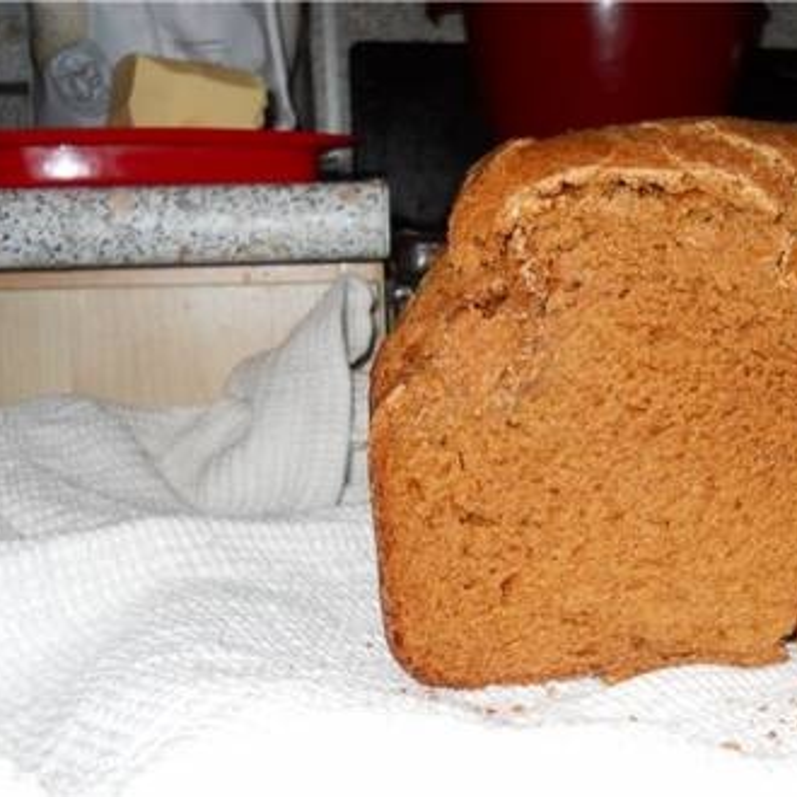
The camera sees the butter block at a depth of one hundred fifteen centimetres.
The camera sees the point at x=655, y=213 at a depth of eighty centimetres.
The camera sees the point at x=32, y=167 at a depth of one hundred seven centimetres.
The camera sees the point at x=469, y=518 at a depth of eighty-two centimetres.
